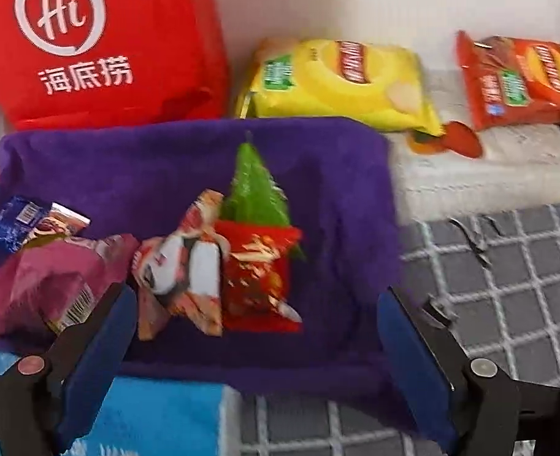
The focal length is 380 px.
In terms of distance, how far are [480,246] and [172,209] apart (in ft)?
0.790

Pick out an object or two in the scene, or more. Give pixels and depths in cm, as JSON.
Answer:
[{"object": "yellow chips bag", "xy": [343, 79], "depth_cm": 32.3}, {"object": "red packet", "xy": [257, 276], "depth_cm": 22.4}, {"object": "panda packet", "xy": [183, 270], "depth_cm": 19.4}, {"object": "red chips bag", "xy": [521, 85], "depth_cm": 32.2}]

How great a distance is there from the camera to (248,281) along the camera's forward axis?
0.225 meters

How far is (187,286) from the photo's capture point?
192mm

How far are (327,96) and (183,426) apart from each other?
27.7 centimetres

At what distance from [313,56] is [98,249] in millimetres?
255

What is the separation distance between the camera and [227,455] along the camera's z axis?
15.4 cm

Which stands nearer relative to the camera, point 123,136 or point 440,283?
point 440,283

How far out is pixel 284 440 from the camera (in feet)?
0.652

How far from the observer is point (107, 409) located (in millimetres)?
156

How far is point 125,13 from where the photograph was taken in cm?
23.0

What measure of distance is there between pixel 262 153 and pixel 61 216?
0.592 ft

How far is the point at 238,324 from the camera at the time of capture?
23.5cm

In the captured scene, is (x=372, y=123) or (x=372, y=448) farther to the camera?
(x=372, y=123)

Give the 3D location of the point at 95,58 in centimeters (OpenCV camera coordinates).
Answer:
(-15.1, -13.6, 26.0)

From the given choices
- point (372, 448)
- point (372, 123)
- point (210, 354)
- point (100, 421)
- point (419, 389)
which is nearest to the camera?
point (419, 389)

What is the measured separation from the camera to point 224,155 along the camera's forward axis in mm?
311

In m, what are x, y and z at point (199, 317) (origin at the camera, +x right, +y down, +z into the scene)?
(-0.041, 0.047, 0.190)
